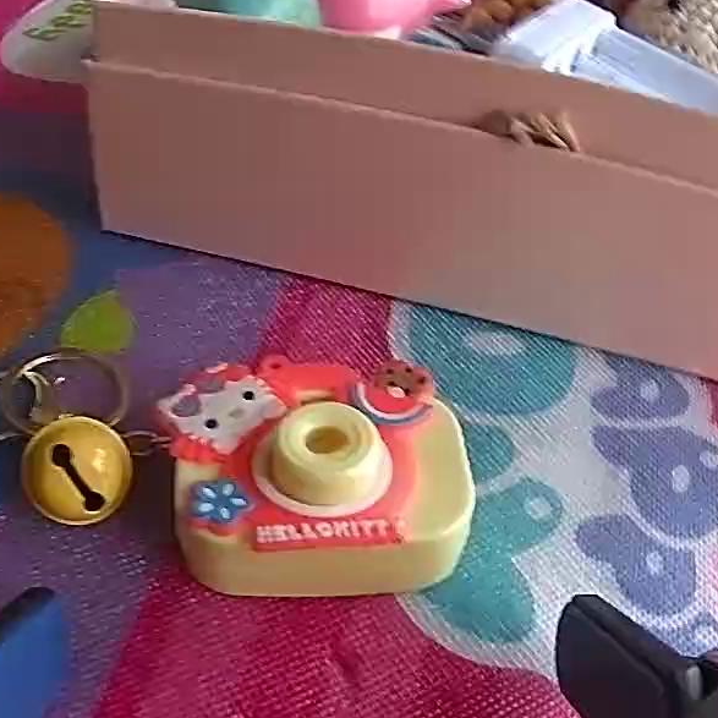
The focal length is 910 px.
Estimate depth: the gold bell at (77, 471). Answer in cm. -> Roughly 16.7 centimeters.
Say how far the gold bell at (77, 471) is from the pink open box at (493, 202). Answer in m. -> Around 0.107 meters.
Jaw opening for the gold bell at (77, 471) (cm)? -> 2.2 centimeters or so.
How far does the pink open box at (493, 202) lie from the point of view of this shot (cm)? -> Roughly 19.9 centimeters from the viewpoint.
